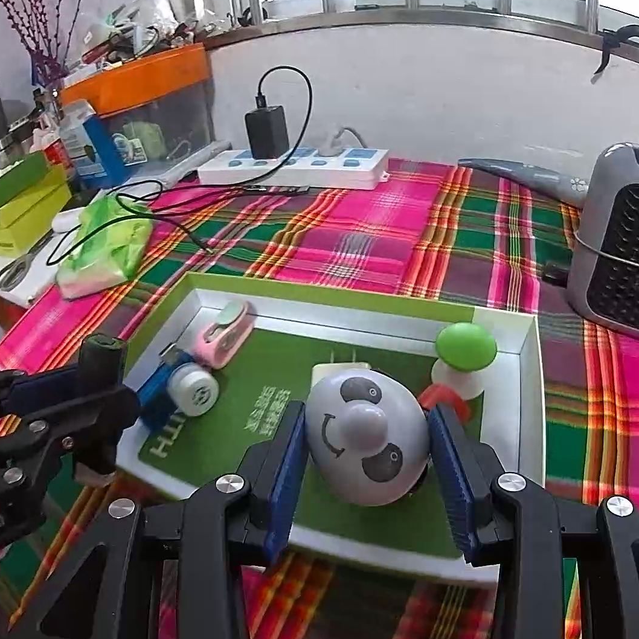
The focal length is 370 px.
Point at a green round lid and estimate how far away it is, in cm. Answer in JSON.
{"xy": [467, 348], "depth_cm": 19.0}
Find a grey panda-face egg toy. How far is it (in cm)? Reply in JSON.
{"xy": [366, 430], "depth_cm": 10.1}
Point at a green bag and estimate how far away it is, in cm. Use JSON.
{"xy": [108, 261], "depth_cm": 28.5}
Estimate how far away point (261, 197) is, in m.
0.413
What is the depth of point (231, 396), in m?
0.211
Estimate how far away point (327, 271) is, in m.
0.294
